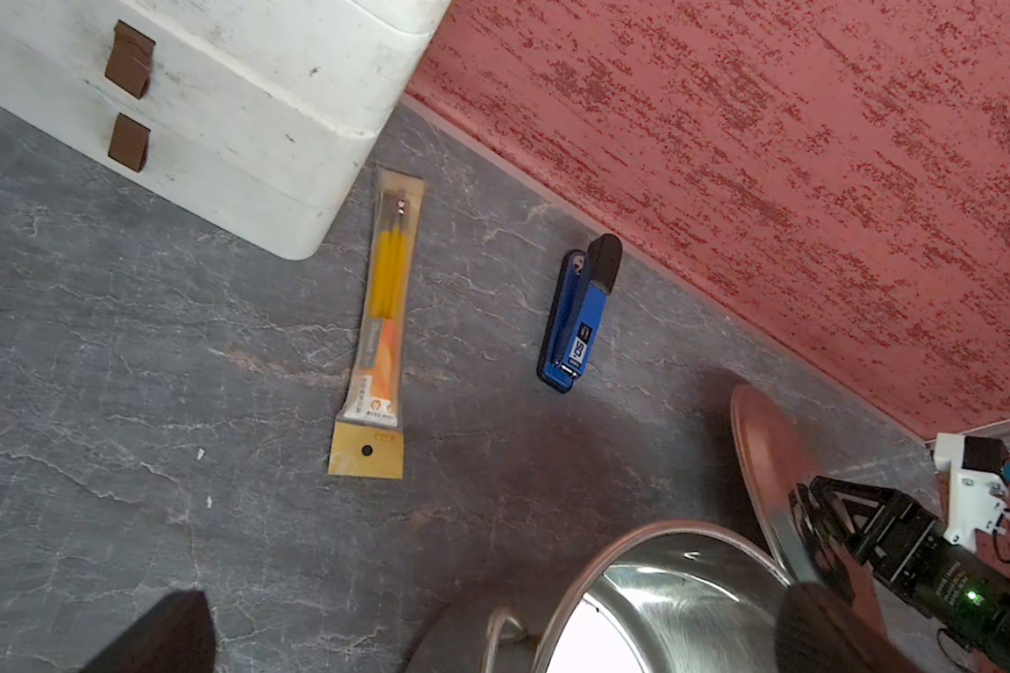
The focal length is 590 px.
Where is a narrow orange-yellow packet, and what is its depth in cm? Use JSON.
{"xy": [380, 325], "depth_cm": 46.5}
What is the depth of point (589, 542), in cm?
49.9
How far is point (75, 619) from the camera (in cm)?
31.6
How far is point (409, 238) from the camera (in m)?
0.520
